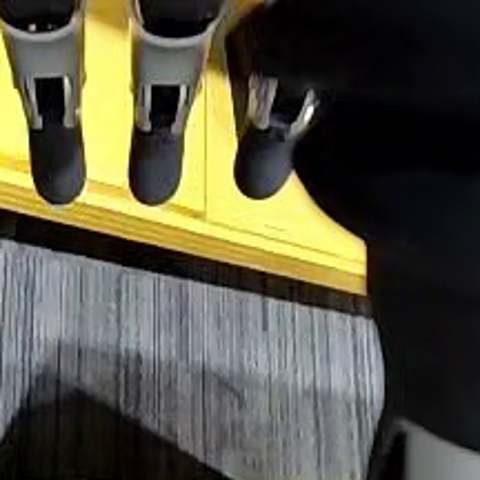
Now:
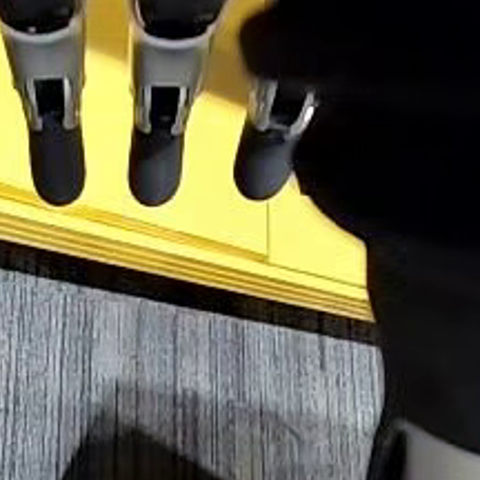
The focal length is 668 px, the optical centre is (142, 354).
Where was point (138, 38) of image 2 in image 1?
on the gripper
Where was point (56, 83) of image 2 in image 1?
on the gripper
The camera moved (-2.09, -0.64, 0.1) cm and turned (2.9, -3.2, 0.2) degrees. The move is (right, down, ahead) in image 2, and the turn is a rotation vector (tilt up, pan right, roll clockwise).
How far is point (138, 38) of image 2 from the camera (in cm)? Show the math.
Match in image 1: it moves with the camera, so can't triangulate
Estimated depth ≈ 12.9 cm
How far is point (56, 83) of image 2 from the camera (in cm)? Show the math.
Match in image 1: it moves with the camera, so can't triangulate
Estimated depth ≈ 14.4 cm
